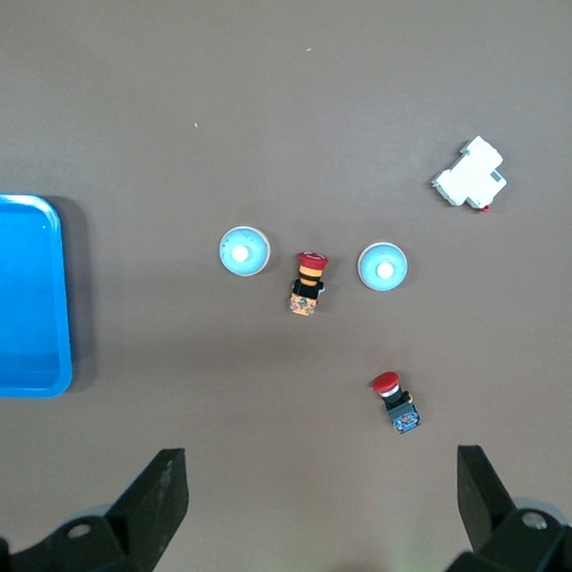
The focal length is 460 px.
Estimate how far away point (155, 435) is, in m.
0.648
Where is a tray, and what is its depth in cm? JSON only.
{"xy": [19, 346], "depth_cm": 61.8}
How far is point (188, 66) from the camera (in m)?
0.561
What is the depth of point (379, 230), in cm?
60.3
